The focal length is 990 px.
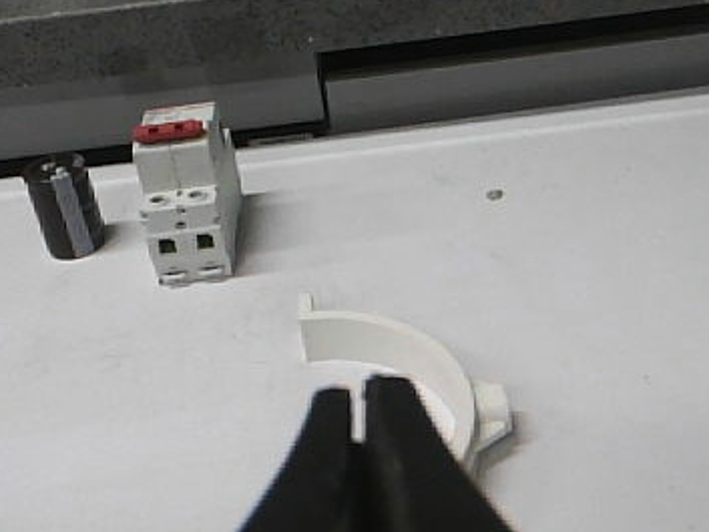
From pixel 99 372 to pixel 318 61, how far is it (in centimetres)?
22.1

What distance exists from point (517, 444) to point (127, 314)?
0.623ft

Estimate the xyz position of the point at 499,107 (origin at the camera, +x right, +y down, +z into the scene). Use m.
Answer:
(0.084, -0.092, 0.566)

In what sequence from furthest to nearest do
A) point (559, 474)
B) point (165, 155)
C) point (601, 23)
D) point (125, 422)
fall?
point (601, 23) → point (165, 155) → point (125, 422) → point (559, 474)

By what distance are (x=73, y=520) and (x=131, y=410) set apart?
54mm

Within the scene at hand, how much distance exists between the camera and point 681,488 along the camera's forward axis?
328 mm

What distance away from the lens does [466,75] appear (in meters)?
0.55

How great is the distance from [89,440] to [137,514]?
0.157 ft

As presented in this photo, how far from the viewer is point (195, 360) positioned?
41.6cm

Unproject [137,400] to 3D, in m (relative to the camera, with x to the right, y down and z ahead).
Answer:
(-0.086, 0.053, 0.400)

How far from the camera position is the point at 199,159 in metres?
0.44

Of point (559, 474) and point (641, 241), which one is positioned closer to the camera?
point (559, 474)

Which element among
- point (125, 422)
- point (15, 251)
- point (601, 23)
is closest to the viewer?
point (125, 422)

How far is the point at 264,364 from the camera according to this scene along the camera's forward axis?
0.41 meters

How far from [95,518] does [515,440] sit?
0.15m

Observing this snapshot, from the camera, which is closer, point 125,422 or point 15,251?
point 125,422

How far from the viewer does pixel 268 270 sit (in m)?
0.46

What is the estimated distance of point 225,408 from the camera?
1.276ft

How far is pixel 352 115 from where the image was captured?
0.56 metres

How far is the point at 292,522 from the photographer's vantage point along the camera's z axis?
85mm

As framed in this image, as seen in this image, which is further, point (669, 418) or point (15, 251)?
point (15, 251)

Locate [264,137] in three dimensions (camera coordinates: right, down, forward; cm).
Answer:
(-5.3, -7.5, 57.0)

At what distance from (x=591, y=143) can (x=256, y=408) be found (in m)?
0.25
